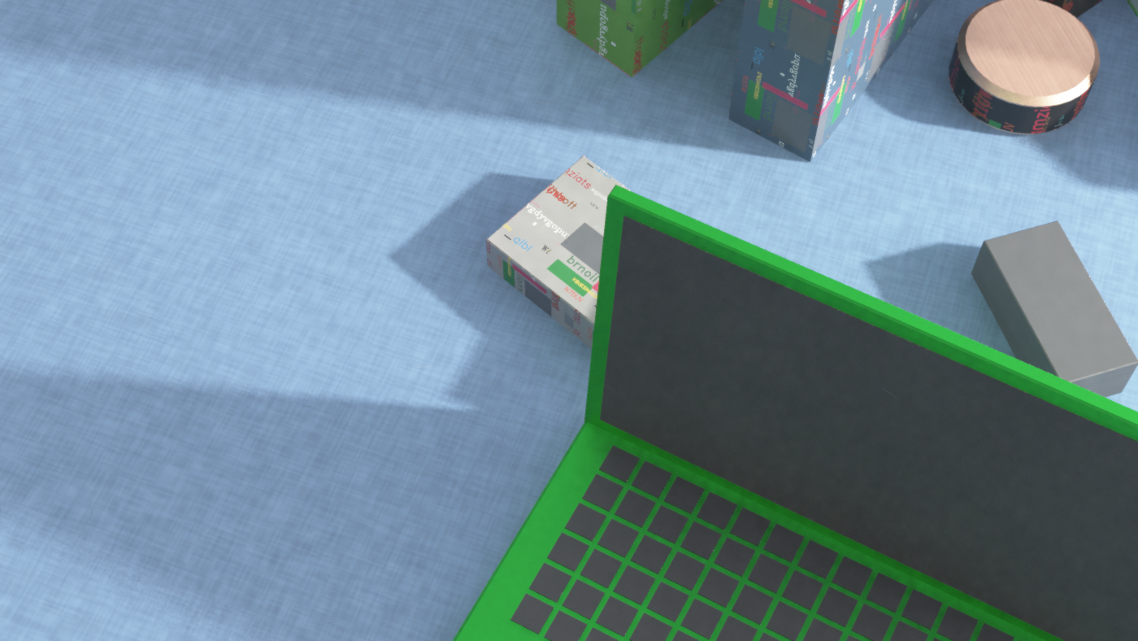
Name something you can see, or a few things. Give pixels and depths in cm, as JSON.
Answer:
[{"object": "block", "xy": [1053, 309], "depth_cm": 90.3}]

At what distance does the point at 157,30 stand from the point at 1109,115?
0.594m

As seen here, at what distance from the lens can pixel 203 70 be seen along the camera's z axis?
103.3 centimetres

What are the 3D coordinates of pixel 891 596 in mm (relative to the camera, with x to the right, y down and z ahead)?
(162, 139, 839)

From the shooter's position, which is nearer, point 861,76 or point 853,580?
point 853,580

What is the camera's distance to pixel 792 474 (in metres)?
0.831

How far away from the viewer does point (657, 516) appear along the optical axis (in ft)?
2.827

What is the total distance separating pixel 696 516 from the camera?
0.863 metres

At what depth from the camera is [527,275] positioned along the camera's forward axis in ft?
3.033

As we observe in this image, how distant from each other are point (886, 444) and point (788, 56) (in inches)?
10.36

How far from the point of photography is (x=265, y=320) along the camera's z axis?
93.8 centimetres

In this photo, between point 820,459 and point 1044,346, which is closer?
point 820,459

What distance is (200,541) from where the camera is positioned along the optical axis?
0.867 meters

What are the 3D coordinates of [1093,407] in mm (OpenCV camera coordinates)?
(217, 36, 688)

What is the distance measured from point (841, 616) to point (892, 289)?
0.208 metres

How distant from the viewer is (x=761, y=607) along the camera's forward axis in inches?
32.91

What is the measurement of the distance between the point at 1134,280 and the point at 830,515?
254 millimetres

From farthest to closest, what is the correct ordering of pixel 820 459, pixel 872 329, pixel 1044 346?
pixel 1044 346 → pixel 820 459 → pixel 872 329
